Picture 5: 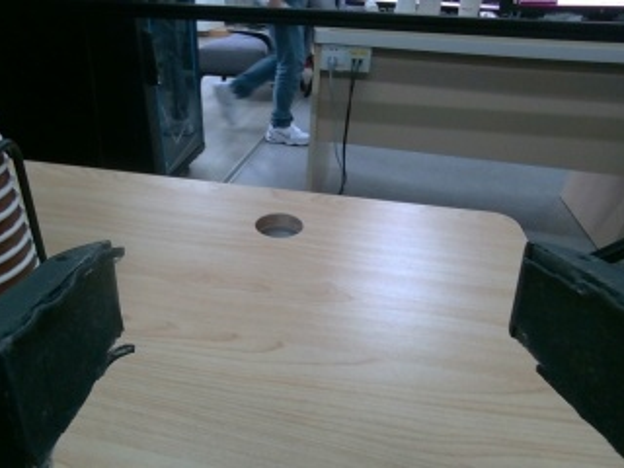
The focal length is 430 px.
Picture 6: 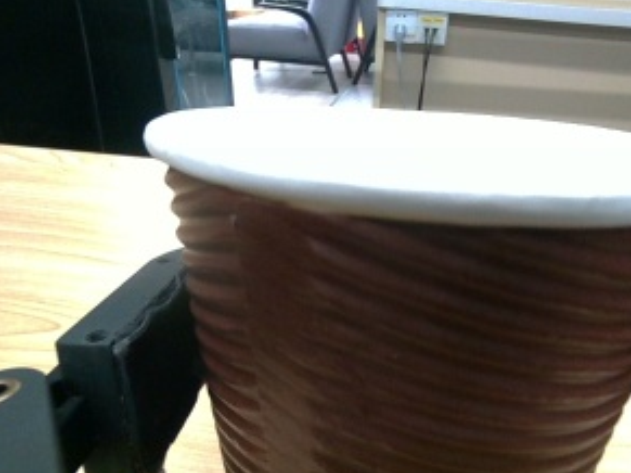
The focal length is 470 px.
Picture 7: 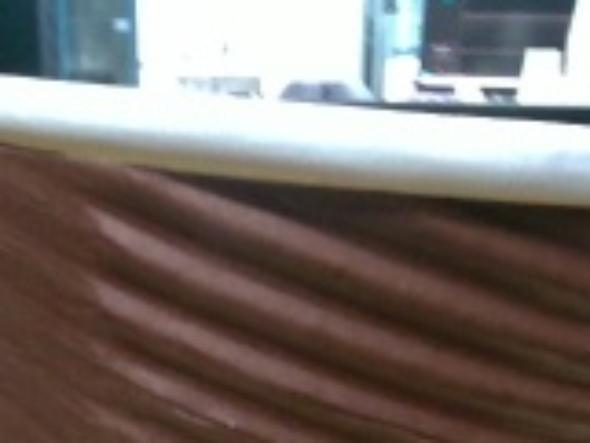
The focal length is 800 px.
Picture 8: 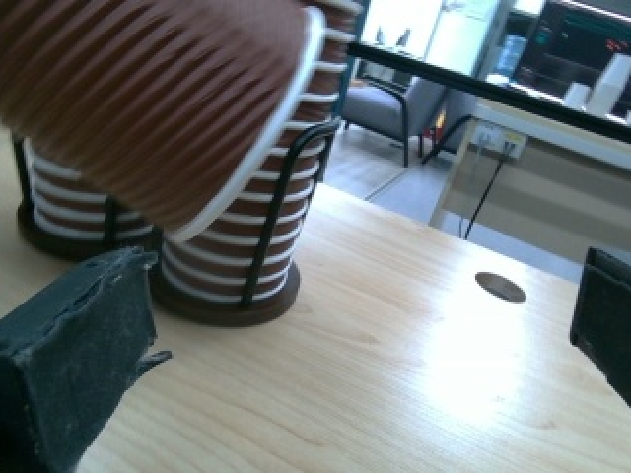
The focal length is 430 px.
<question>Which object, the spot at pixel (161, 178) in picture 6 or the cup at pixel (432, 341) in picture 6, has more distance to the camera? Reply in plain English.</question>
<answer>Of the spot at pixel (161, 178) in picture 6 and the cup at pixel (432, 341) in picture 6, the one farther from the camera is the spot at pixel (161, 178) in picture 6.</answer>
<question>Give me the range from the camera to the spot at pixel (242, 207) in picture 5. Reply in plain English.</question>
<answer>From where the picture was taken, the spot at pixel (242, 207) in picture 5 is about 46.9 cm away.</answer>
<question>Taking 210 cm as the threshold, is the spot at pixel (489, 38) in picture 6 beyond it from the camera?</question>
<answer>No.</answer>
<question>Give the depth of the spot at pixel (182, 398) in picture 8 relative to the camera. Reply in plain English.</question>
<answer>The depth of the spot at pixel (182, 398) in picture 8 is 20.7 cm.</answer>
